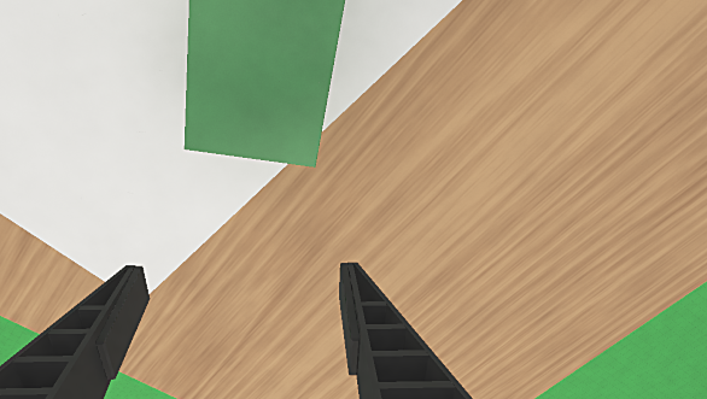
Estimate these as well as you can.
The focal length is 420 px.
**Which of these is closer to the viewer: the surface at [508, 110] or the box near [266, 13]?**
box near [266, 13]

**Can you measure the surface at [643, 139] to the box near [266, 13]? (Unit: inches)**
14.3

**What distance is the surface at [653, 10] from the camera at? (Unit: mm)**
364

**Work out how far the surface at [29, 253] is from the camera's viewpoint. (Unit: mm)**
409

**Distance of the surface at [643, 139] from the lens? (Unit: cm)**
42.2

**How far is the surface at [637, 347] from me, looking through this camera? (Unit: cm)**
172.1

